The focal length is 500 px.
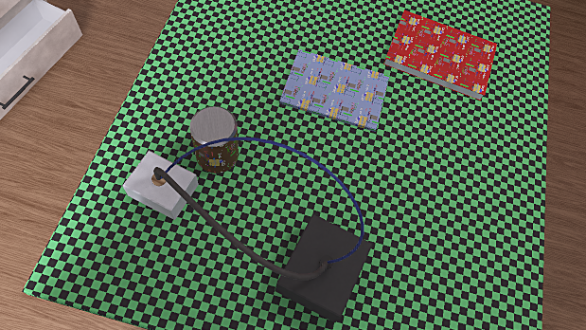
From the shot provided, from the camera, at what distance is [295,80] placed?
0.96 meters

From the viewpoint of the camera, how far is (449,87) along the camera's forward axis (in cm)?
99.4

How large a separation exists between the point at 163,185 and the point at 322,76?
37.2 centimetres

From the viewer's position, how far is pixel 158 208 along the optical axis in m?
0.82

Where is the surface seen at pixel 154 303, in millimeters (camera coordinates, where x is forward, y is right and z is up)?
(783, -209, -210)

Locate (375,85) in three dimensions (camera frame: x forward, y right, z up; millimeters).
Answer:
(974, 163, 156)

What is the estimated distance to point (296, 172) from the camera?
2.929 ft

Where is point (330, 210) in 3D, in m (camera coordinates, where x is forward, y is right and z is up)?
(0.867, 0.066, -0.077)

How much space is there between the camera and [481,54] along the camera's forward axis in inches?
39.92

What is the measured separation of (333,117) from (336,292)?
336 mm

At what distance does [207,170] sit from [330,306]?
311mm

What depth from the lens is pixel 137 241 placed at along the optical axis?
0.82 metres

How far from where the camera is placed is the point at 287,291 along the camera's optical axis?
29.97 inches

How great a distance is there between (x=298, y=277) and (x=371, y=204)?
0.24 metres

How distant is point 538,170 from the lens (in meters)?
0.93

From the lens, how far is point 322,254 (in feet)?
2.53
